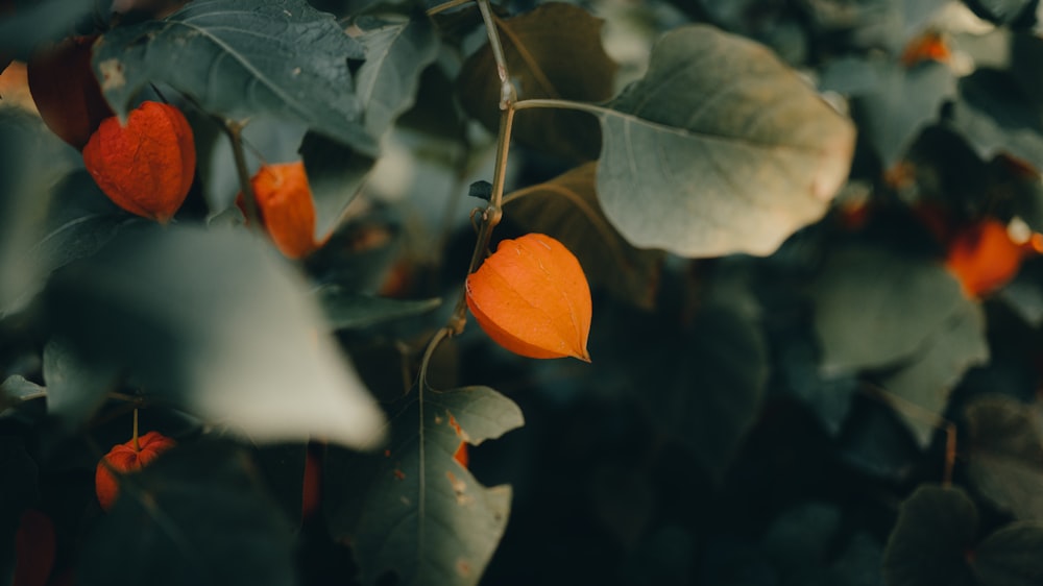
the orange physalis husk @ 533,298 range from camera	29.1 centimeters
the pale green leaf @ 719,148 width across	7.3 centimeters
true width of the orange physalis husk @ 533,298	4.6 centimeters
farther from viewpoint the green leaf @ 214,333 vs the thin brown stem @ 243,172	the thin brown stem
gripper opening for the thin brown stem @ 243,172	0.4 centimeters
